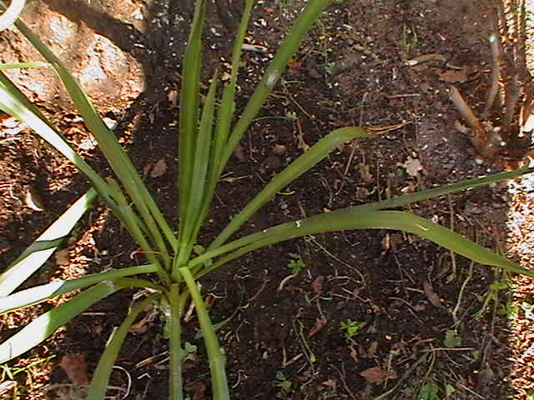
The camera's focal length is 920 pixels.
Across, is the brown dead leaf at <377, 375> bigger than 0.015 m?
yes
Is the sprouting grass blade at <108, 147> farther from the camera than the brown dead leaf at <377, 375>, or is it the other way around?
Probably the brown dead leaf.
